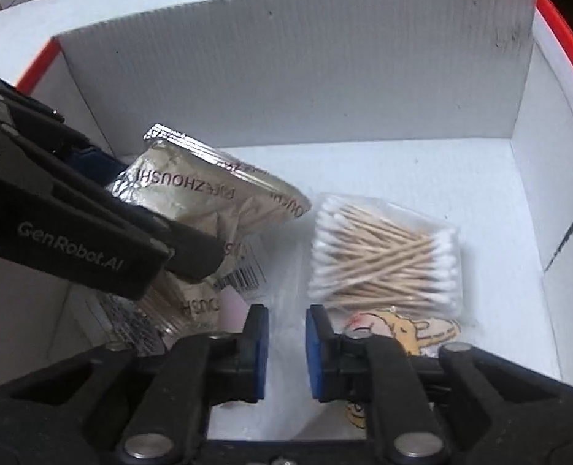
how far away is pixel (348, 274) from the camera in this shot Answer: 213 mm
What's the camera depth reading for pixel (38, 224)? Answer: 99 mm
Okay, pixel (284, 64) versus pixel (349, 7): which one's closer to the camera? Answer: pixel (349, 7)
please estimate depth for pixel (321, 51) Answer: 232 mm
How much distance separates the camera from pixel (434, 265)? Answer: 204 mm
What depth does the camera see pixel (128, 68) at? Answer: 248 mm
